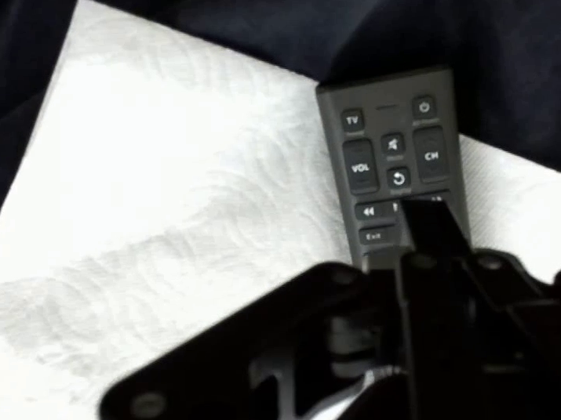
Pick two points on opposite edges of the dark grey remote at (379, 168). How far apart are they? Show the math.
True size ≈ 4.5 cm
Edges: (335, 176), (460, 155)
Size in the image = sqrt((460 - 335)^2 + (176 - 155)^2) = 127 px
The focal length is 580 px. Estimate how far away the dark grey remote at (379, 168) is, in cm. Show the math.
Depth = focal length * true size / size in the image = 580 * 4.5 / 127 = 20.6 cm
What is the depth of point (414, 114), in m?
0.200
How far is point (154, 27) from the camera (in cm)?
19.2
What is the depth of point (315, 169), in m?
0.216
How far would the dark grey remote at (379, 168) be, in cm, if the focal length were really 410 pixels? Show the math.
Depth = focal length * true size / size in the image = 410 * 4.5 / 127 = 14.5 cm
